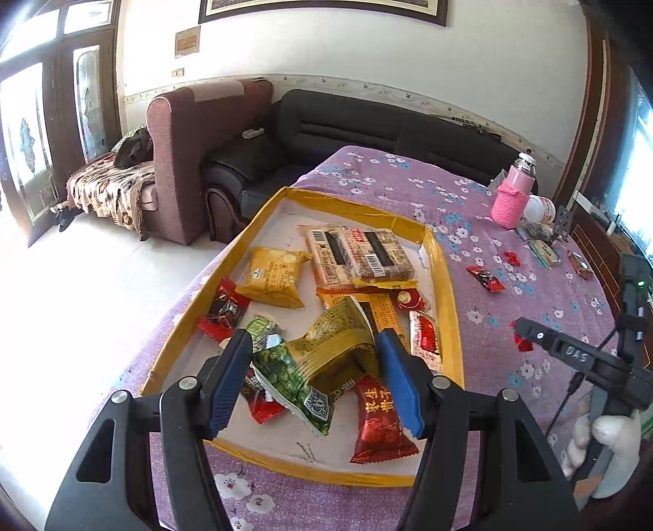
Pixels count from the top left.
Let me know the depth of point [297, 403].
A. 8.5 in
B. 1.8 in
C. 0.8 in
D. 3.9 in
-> D
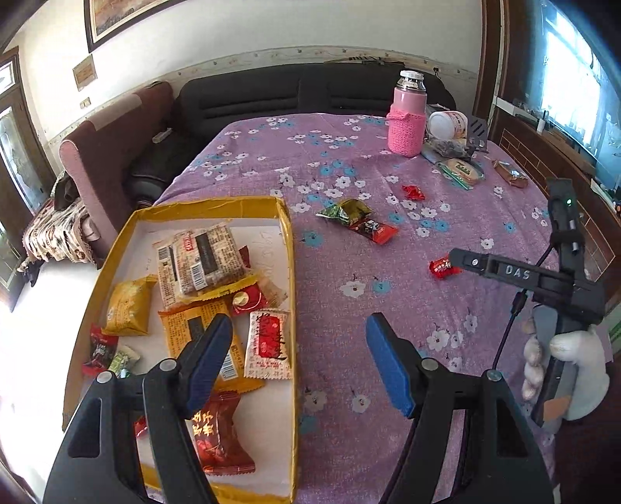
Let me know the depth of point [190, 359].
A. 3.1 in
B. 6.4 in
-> A
